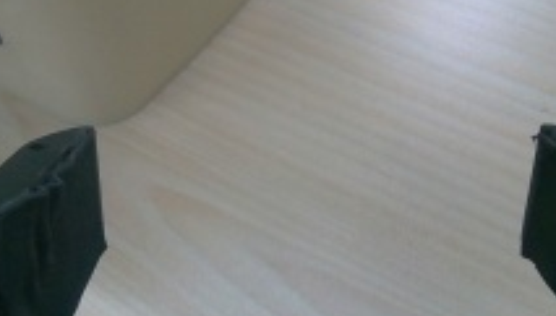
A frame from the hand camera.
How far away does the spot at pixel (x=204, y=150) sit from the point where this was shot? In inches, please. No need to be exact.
9
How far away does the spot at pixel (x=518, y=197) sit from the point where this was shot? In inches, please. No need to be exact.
9
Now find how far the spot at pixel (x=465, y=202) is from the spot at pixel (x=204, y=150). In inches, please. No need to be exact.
4
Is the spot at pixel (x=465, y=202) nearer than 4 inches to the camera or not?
No.
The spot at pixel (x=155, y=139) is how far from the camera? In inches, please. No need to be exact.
9
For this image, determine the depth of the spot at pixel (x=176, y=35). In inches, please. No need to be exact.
9
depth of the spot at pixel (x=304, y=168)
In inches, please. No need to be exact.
9
